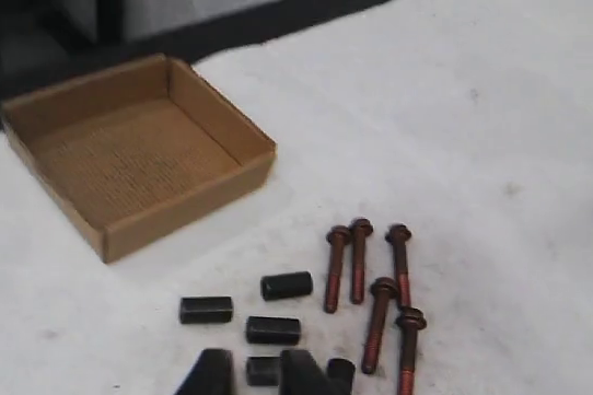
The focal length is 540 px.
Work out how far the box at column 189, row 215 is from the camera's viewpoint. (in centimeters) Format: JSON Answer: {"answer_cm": 40.4}
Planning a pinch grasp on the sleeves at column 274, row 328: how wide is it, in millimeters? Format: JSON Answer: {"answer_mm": 17}
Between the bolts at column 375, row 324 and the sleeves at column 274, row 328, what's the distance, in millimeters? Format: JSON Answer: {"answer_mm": 76}
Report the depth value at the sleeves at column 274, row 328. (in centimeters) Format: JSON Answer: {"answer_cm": 34.8}
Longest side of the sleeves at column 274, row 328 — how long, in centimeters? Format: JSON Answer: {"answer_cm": 3.5}
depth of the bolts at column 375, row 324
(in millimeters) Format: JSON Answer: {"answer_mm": 374}
